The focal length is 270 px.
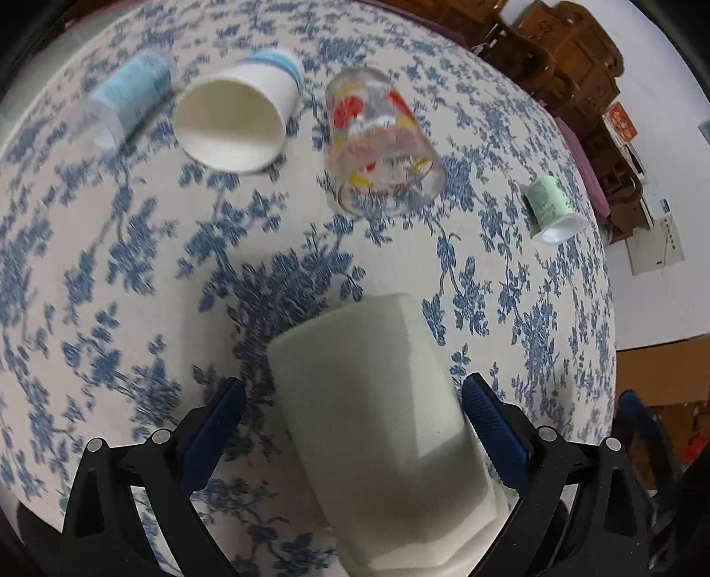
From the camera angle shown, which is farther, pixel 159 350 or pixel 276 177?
pixel 276 177

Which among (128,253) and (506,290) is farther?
(506,290)

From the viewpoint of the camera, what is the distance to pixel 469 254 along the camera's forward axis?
20.1cm

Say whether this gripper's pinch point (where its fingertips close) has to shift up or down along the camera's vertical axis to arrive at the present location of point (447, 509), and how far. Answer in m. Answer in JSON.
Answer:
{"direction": "down", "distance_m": 0.051}

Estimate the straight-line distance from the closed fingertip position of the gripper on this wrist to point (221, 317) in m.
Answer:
0.076

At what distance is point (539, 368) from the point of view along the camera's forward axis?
214mm

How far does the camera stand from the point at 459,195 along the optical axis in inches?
8.42

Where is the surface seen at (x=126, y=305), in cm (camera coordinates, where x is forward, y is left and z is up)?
(11.3, 12.8, -0.2)

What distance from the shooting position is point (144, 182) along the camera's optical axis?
126 mm

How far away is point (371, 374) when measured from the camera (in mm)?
100

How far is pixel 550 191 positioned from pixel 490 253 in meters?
0.121

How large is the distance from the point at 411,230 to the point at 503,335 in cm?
11.5

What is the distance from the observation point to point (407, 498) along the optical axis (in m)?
0.085

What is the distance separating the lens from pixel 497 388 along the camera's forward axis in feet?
0.623

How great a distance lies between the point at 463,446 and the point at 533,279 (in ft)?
0.686

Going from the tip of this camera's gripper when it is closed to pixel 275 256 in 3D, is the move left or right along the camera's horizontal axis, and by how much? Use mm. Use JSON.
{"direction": "left", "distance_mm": 45}

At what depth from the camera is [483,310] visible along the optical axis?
0.197 m

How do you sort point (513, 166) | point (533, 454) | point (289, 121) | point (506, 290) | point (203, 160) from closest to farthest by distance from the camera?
point (533, 454) → point (203, 160) → point (289, 121) → point (506, 290) → point (513, 166)

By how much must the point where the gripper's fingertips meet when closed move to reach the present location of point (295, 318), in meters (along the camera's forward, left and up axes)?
(0.017, 0.032, 0.026)

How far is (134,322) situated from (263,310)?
0.077 m

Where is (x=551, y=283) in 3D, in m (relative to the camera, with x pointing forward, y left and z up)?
(0.247, -0.221, 0.021)

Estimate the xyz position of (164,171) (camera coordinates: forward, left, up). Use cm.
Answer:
(13.2, 12.5, 8.6)

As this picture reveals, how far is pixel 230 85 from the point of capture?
0.306 ft

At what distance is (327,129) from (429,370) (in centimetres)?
18.5

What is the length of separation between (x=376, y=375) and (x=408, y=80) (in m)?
0.320

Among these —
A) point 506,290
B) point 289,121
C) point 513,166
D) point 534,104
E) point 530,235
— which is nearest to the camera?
point 289,121

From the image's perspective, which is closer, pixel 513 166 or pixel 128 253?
pixel 128 253
